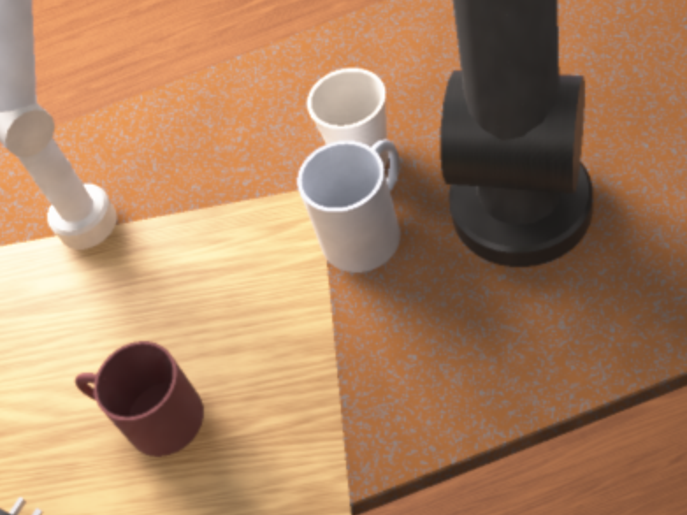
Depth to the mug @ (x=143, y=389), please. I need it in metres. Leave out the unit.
1.029
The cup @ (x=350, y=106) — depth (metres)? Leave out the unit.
1.117
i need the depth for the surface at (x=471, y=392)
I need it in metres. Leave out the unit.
0.972
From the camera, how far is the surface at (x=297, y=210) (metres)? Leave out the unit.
1.122
